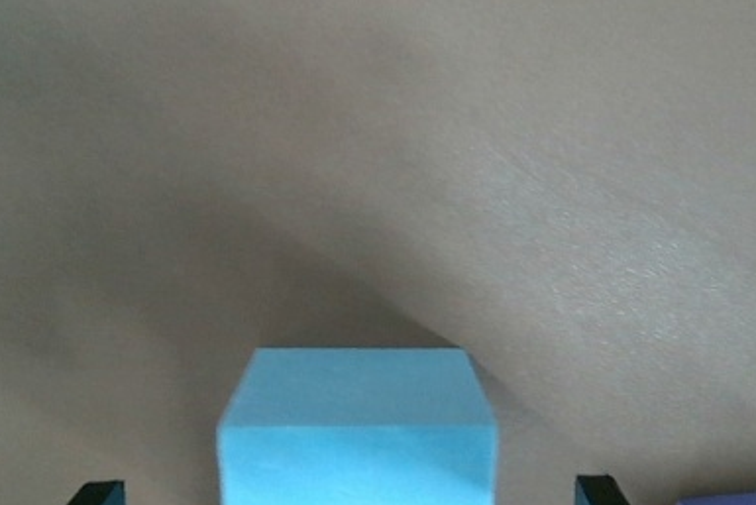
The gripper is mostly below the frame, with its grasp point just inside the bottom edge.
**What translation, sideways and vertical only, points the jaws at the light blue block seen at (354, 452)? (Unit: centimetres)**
Right by 0.1 centimetres; up by 1.1 centimetres

